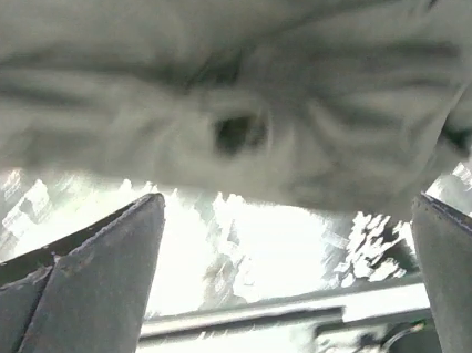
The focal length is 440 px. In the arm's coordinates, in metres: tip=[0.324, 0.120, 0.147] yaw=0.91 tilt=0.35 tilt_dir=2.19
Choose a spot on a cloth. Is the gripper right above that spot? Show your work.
Cloth: at (269, 39)
Where the gripper would land: (264, 73)
Offset right in the image ≈ 0.004 m
Offset up in the image ≈ 0.016 m
Image right, in the arm's axes = (cos(yaw), sin(yaw)) = (cos(0.91), sin(0.91)) = (0.614, 0.790)
Image up, in the arm's axes = (-sin(yaw), cos(yaw)) = (-0.790, 0.614)
Move = offset right · image right + offset up · image up = 0.004 · (0.614, 0.790) + 0.016 · (-0.790, 0.614) = (-0.010, 0.013) m
Goal = tip + move = (0.324, 0.120) + (-0.010, 0.013) = (0.314, 0.133) m
Distance to move = √((-0.010)² + 0.013²) = 0.016 m
Lined up (within 0.02 m)? 0.016 < 0.02, so yes
